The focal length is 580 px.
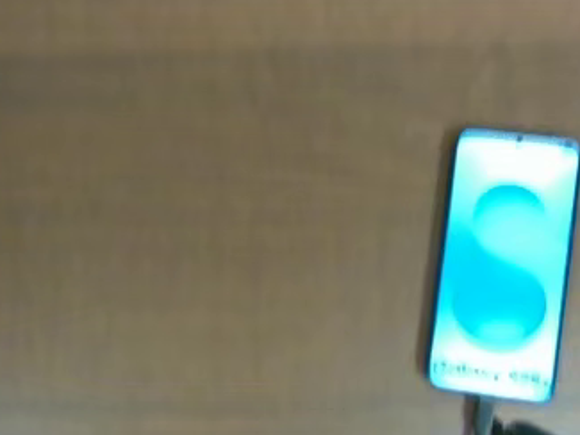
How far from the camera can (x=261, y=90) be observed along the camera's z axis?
38.1 cm

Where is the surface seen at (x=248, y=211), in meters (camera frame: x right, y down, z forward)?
(-0.027, -0.004, 0.374)

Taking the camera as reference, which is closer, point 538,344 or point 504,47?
point 538,344

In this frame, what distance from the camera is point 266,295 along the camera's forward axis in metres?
0.370

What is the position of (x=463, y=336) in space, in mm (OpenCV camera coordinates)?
(105, 73, 363)

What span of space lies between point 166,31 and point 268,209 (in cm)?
13.7

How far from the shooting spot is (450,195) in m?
0.371

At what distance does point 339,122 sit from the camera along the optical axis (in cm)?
38.0

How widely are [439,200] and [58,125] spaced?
0.253 metres

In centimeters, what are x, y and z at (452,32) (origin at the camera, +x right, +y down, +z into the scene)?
(10.2, -11.7, 38.6)

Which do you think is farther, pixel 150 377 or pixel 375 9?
pixel 375 9

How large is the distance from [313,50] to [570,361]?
0.252 m

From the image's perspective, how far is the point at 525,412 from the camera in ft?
1.203

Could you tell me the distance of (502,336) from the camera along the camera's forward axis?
363 mm

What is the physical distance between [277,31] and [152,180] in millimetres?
127

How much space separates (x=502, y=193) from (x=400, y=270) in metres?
0.077

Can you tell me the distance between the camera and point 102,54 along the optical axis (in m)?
0.381

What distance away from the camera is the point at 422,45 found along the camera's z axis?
0.385 meters

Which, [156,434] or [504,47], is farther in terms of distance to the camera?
[504,47]

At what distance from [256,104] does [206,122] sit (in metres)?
0.034

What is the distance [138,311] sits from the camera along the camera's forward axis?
0.367 metres
